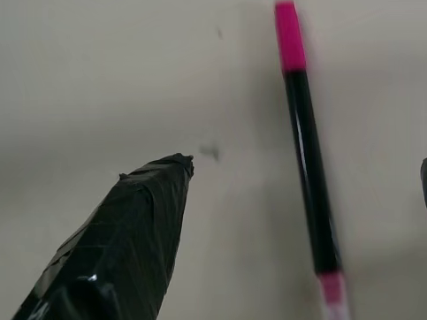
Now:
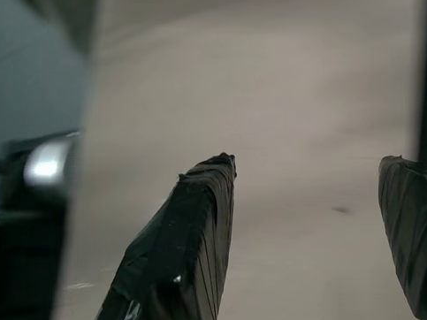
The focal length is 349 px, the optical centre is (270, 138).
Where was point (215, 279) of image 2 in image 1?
on the gripper
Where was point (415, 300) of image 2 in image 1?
on the gripper
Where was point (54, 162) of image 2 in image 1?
out of view
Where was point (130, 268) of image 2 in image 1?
on the gripper
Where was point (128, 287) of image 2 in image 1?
on the gripper
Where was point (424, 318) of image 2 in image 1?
on the gripper
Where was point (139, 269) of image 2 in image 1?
on the gripper
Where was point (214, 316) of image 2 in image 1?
on the gripper
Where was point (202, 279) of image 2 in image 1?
on the gripper
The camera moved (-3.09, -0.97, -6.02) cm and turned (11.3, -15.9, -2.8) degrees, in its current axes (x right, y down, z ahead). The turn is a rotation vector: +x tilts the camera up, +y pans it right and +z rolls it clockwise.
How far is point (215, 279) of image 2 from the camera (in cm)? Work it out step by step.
Match in image 1: it moves with the camera, so can't triangulate
Depth by eye ≈ 7.3 cm
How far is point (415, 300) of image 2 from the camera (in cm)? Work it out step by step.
Match in image 1: it moves with the camera, so can't triangulate
Depth by eye ≈ 7.2 cm
